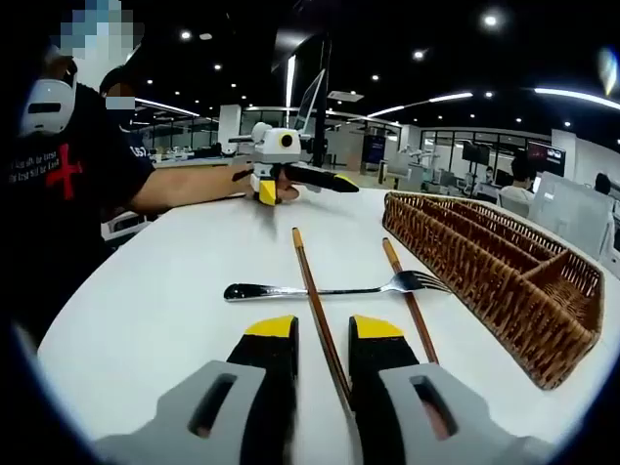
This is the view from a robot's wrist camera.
Prompt: From where this photo was taken, how far away is the tray at column 486, row 260? Give it in centimeters.
Response: The depth is 12.0 cm.

Prompt: How far off is the tray at column 486, row 260 from the surface at column 232, row 238? Give it in centimeters.
Response: Looks like 27.1 cm.

Prompt: From the camera's point of view, is the fork at column 403, row 281 more than 40 cm away?
Response: No

